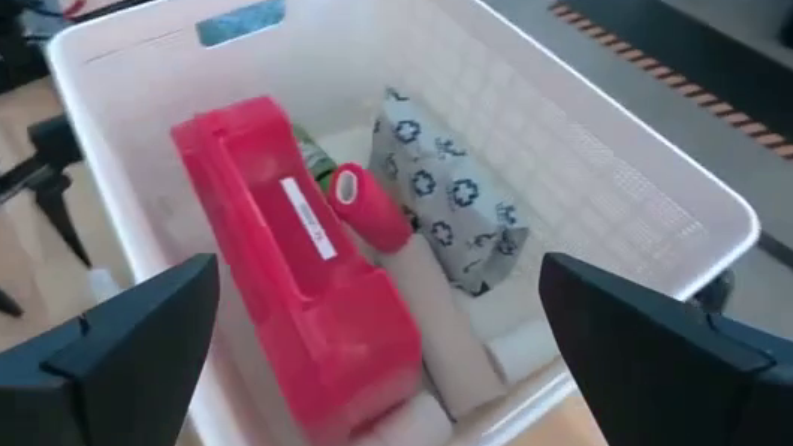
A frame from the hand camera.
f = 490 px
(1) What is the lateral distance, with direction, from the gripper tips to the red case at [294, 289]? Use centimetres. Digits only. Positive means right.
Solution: -4.1
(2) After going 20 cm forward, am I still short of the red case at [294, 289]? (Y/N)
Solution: N
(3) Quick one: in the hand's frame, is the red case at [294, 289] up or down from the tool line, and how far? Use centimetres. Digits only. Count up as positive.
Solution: -8.8
